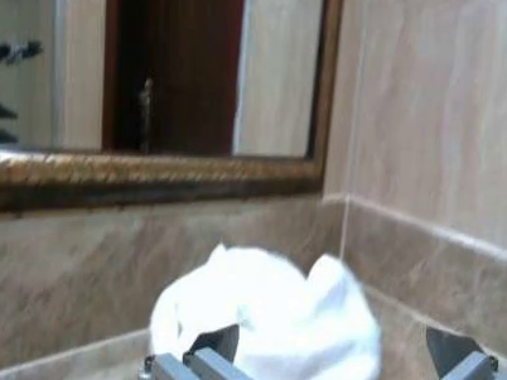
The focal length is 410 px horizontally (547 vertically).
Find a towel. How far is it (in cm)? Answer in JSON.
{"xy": [271, 311], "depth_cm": 47.9}
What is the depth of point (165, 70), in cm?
133.9
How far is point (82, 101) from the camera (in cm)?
163.8
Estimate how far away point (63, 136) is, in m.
1.73
